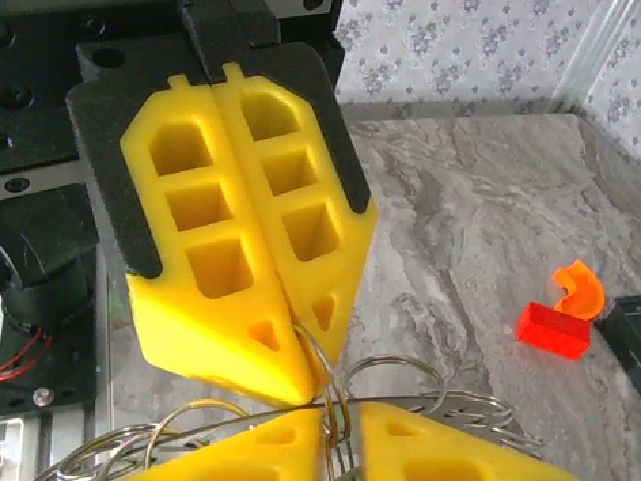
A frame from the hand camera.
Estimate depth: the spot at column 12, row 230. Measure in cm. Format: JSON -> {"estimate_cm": 34.8}
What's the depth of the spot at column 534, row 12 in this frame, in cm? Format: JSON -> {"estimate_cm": 75.2}
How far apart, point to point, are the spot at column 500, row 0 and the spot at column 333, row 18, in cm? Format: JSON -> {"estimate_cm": 68.2}
